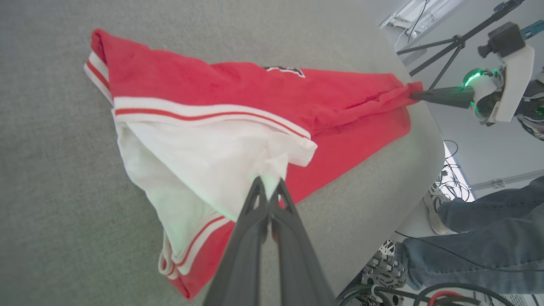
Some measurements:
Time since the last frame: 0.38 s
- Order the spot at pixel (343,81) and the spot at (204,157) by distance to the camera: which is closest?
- the spot at (204,157)
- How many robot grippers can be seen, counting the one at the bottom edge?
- There are two grippers in view.
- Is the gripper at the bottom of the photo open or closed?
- Closed or nearly closed
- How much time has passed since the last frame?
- 0.38 s have passed since the last frame.
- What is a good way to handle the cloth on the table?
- Pinch an edge and lift gently
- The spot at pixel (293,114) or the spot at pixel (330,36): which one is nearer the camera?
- the spot at pixel (293,114)
